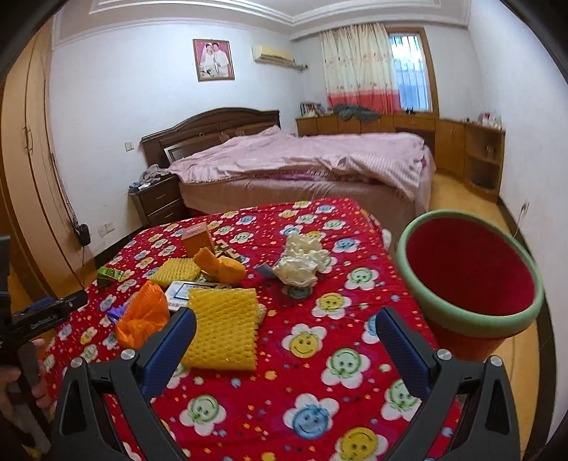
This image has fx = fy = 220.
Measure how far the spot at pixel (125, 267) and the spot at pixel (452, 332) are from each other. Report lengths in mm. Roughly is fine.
538mm
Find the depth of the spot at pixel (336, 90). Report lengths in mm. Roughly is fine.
2894mm
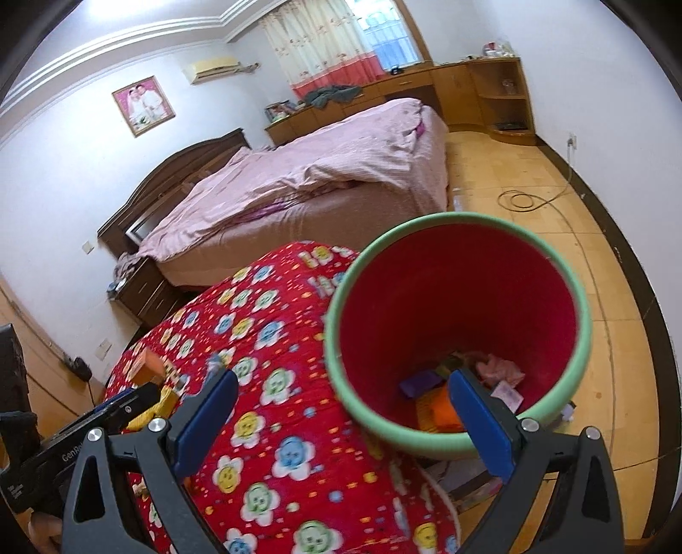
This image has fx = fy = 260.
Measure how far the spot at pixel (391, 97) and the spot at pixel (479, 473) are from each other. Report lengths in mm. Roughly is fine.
3193mm
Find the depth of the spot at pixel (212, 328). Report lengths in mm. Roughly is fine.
357mm
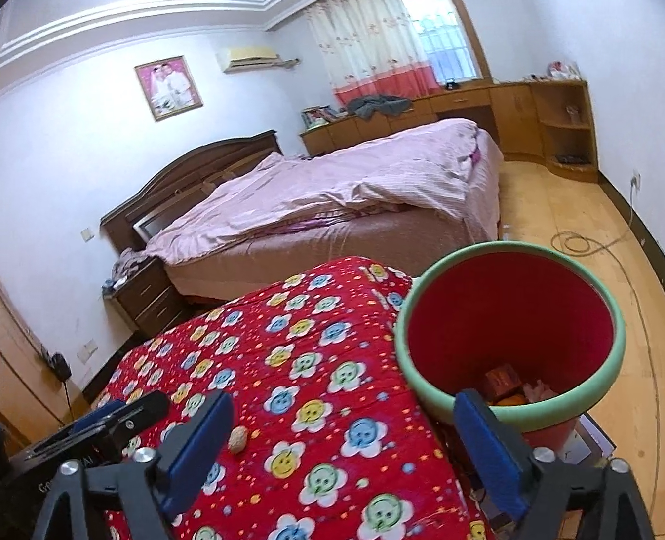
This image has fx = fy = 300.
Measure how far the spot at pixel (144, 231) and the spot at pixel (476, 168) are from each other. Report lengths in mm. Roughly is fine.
2181mm
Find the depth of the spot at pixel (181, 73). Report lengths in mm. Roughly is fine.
2228mm
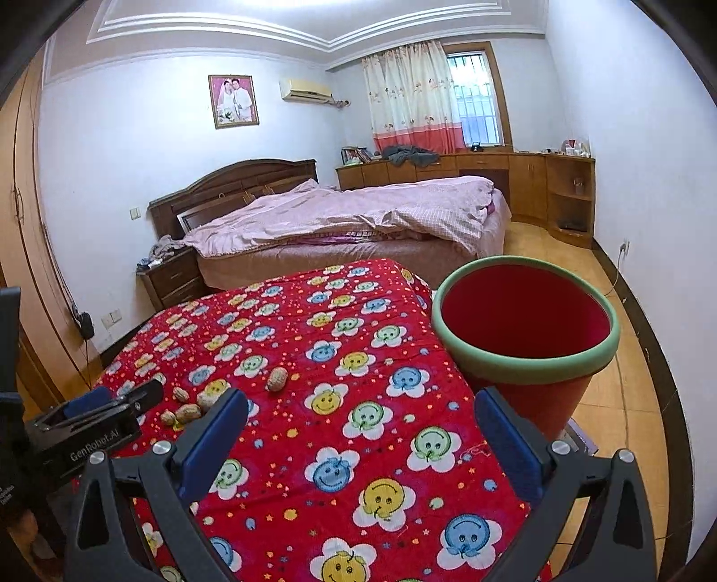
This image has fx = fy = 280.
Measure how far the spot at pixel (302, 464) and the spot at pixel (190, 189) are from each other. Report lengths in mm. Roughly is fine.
2487mm
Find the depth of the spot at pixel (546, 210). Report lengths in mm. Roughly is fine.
2224mm
